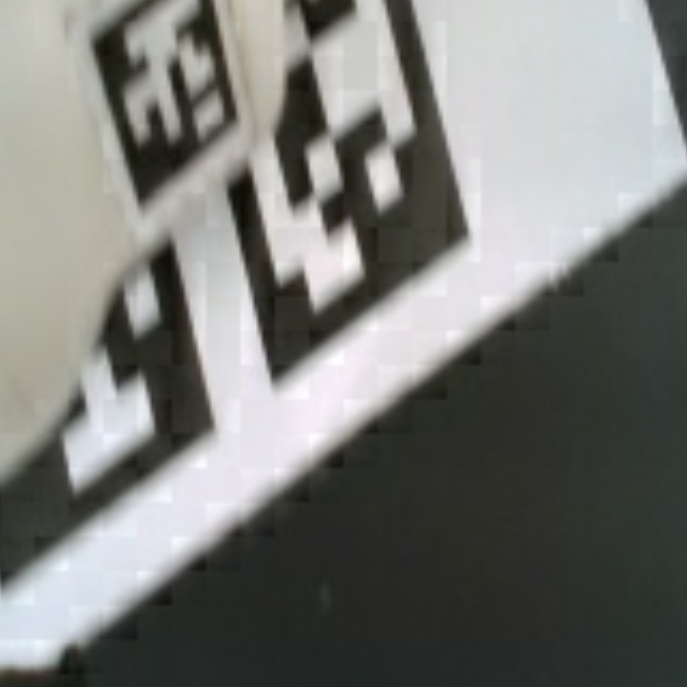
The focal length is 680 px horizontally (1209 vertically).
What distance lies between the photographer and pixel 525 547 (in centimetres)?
14.8

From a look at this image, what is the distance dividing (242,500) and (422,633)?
0.042 m

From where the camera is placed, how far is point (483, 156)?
155 millimetres

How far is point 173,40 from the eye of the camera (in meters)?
0.121

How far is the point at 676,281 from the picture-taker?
0.154m

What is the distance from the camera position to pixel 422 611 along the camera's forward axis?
0.146m

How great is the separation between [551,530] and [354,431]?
45 millimetres

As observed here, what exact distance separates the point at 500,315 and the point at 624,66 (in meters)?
0.045

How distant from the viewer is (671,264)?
0.507 feet

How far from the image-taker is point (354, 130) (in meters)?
0.155

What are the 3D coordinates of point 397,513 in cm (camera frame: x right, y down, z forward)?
(1.2, 2.1, 14.8)

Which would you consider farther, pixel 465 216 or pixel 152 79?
pixel 465 216

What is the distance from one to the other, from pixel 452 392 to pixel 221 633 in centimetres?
5.8

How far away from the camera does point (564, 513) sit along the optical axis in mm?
149

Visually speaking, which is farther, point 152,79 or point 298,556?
point 298,556

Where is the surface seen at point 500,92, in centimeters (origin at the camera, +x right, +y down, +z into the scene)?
(3.6, -3.3, 15.6)

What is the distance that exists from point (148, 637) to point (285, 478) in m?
0.034

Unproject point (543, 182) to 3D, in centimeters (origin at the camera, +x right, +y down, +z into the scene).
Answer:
(4.6, -2.1, 15.5)

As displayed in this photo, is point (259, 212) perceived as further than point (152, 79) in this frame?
Yes

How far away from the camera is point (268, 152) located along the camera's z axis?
15.4 cm

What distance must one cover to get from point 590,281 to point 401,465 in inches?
1.94
